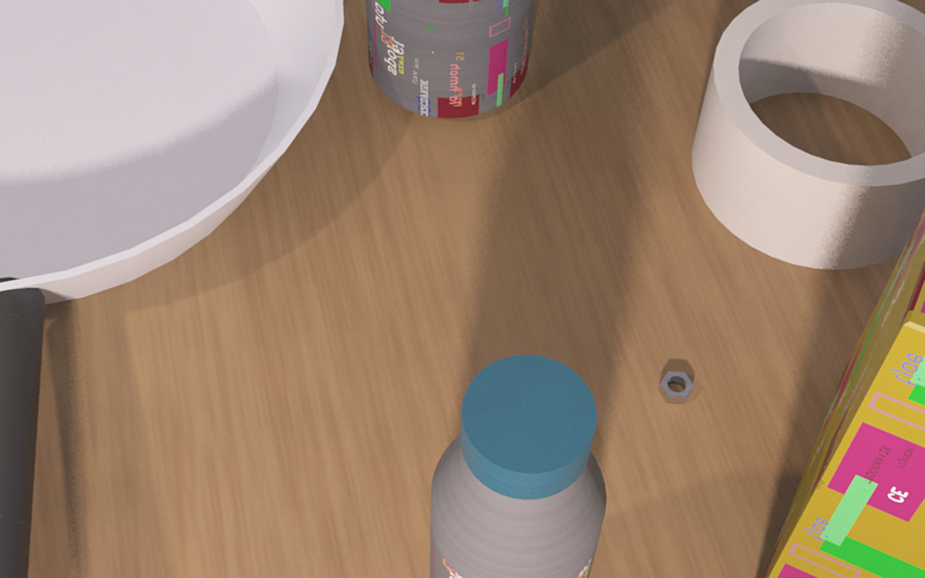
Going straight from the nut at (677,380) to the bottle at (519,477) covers 17.5 centimetres.
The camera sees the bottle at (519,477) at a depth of 30.0 centimetres.
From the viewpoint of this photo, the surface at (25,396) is 40.3 centimetres away.
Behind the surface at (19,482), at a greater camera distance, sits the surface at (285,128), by 10.9 centimetres.
